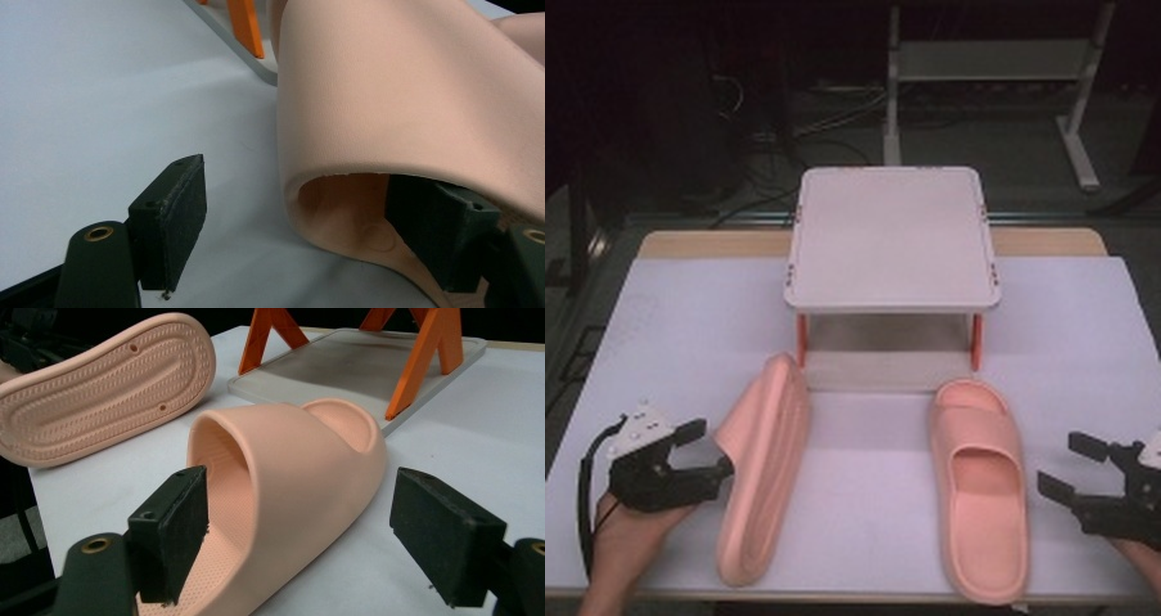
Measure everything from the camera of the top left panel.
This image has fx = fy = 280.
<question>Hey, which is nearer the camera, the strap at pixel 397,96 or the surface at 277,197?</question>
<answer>the strap at pixel 397,96</answer>
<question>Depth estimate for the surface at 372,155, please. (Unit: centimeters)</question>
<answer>7.4 cm</answer>
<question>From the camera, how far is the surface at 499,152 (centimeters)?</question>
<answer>7.7 cm</answer>
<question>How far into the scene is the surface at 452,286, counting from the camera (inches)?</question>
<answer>2.8 in</answer>
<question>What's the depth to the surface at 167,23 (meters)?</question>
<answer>0.266 m</answer>
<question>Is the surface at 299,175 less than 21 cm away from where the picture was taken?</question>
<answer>yes</answer>
